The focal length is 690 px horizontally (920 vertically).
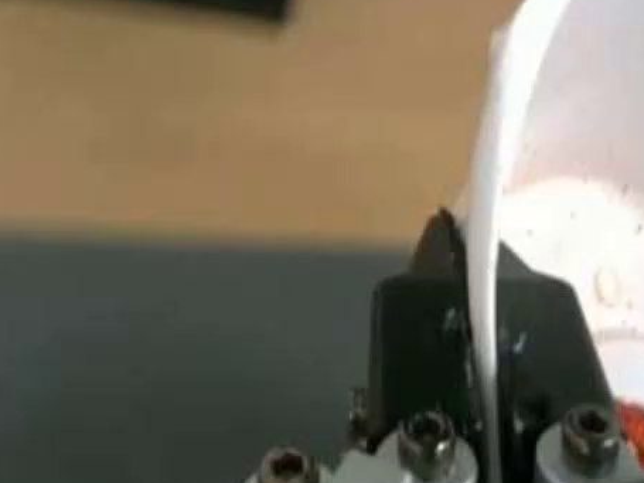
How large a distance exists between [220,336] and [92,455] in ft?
0.258

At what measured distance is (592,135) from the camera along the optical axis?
0.659 ft

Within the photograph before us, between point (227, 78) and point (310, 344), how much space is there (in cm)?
17.0

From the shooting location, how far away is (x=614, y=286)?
20.6 centimetres

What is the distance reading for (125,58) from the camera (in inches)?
18.27

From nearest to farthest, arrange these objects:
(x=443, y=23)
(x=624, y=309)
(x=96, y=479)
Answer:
(x=624, y=309), (x=96, y=479), (x=443, y=23)

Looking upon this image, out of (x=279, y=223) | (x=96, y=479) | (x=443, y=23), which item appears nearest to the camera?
(x=96, y=479)

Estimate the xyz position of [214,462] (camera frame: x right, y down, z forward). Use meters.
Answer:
(-0.050, 0.079, 0.333)

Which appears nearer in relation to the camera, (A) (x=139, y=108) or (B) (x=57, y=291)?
(B) (x=57, y=291)

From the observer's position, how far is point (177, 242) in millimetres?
397

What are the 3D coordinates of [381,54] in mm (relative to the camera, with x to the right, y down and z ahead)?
(48, -111, 545)

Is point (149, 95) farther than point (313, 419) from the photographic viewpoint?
Yes

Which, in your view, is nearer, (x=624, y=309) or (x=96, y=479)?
(x=624, y=309)

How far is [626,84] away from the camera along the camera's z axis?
7.58 inches

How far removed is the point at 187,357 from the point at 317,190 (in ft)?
0.425

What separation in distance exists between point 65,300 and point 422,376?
0.292m

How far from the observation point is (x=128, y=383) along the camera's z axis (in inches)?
13.56

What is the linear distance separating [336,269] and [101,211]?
0.134 metres

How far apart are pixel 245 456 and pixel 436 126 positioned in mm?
258

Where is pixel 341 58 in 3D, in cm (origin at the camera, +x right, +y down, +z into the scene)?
(1.6, -10.4, 52.8)

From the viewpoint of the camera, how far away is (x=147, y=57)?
47.1cm

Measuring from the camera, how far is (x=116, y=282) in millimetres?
373

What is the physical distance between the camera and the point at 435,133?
510 millimetres
